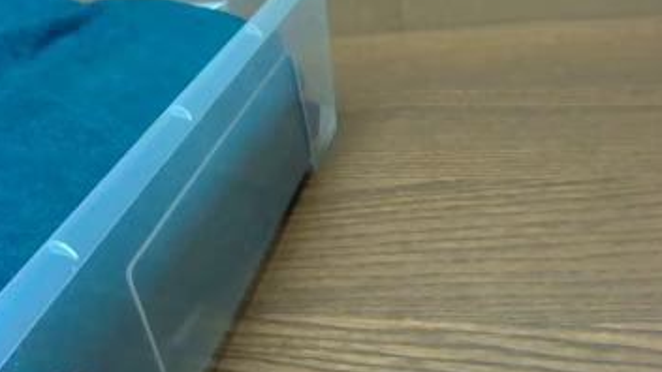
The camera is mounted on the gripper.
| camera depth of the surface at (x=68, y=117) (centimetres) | 29.9 |
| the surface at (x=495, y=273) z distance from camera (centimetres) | 33.1 |
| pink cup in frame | NO |
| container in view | YES |
